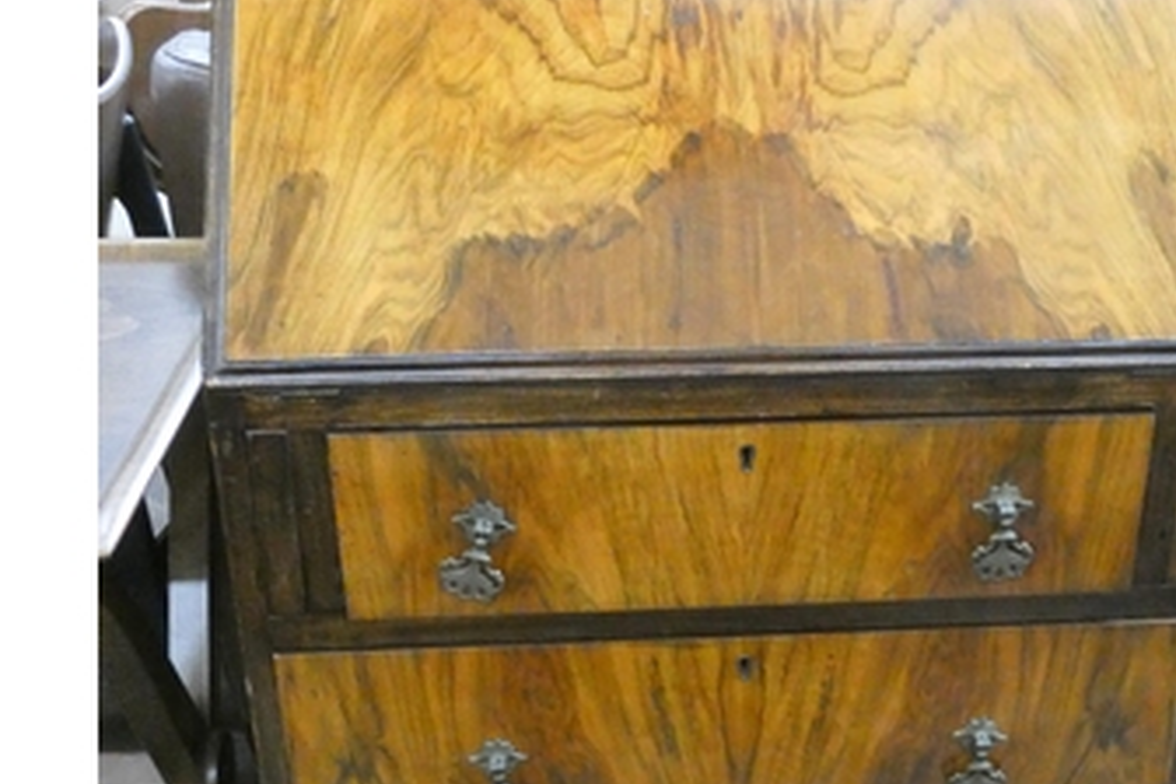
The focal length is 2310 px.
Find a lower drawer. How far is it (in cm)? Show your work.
Position in the image: (733, 750)
Edge pixels: (292, 771), (1174, 729)
Span in the image = sqrt((1174 - 292)**2 + (771 - 729)**2) = 883 px
Actual span ~ 65.3 cm
Depth = focal length * actual span / span in the image = 2310 * 65.3 / 883 = 170.8 cm
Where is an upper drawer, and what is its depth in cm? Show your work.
Position in the image: (736, 512)
Edge pixels: (337, 526), (1142, 498)
Span in the image = sqrt((1142 - 337)**2 + (526 - 498)**2) = 805 px
Actual span ~ 56.2 cm
Depth = focal length * actual span / span in the image = 2310 * 56.2 / 805 = 161.3 cm
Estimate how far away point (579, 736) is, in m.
1.689
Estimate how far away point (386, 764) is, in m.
1.679
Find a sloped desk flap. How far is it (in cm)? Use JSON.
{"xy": [715, 92], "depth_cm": 161.1}
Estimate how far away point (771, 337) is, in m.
1.566
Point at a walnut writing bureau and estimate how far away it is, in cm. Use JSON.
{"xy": [722, 369], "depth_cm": 155.9}
